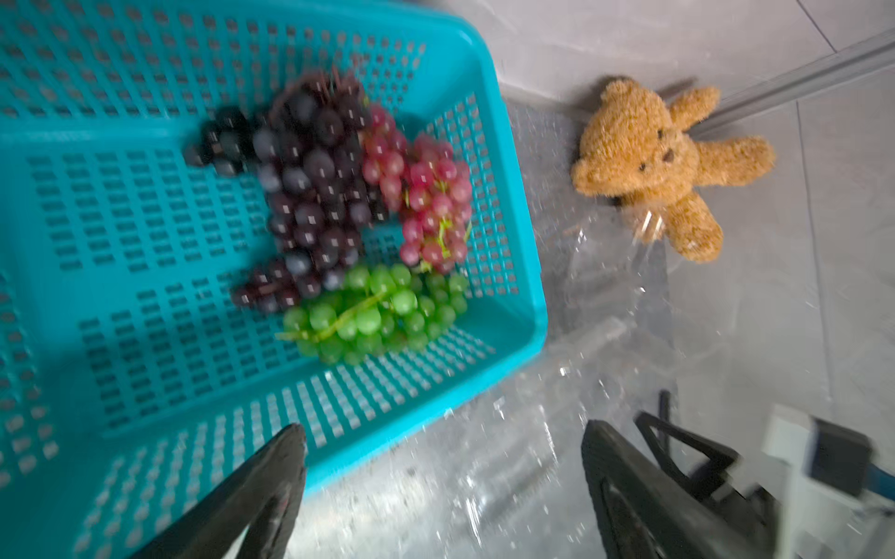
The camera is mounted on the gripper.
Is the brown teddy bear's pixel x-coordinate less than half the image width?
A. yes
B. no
B.

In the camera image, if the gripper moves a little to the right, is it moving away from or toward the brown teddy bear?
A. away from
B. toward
B.

